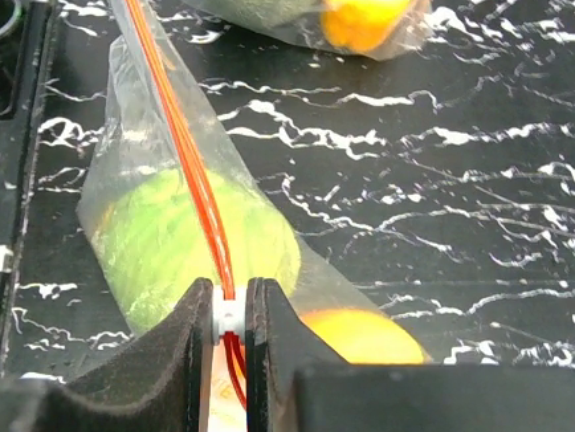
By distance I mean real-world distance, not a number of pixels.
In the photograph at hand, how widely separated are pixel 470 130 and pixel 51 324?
366 millimetres

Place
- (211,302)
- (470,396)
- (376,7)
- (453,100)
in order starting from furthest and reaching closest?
(453,100) > (376,7) > (211,302) > (470,396)

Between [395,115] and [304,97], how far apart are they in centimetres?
7.9

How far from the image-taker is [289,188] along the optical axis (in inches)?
16.34

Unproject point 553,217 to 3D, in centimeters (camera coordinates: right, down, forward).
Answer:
(21.0, 0.2, 42.1)

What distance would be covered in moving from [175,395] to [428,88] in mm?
437

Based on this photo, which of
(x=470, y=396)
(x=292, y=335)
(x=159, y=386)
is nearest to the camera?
(x=470, y=396)

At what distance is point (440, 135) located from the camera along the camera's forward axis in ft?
1.452

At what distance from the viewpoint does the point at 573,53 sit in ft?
1.595

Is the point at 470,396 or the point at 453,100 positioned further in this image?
the point at 453,100

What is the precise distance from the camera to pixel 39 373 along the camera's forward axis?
349 mm

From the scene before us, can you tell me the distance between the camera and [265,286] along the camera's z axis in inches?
5.16

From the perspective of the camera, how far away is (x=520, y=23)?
0.496 meters

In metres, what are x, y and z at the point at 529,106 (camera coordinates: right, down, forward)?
(0.208, -0.094, 0.460)

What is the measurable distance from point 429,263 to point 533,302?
0.264 ft

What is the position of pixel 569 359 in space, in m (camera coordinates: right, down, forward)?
(0.201, 0.103, 0.377)

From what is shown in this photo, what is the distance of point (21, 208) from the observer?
1.300 ft

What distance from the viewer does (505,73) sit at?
1.551 feet

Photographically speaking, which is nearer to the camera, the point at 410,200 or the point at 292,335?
the point at 292,335

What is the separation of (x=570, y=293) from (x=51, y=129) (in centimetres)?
42.8

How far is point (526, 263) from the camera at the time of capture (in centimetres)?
40.4

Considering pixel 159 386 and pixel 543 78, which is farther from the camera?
pixel 543 78

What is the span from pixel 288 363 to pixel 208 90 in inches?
15.40
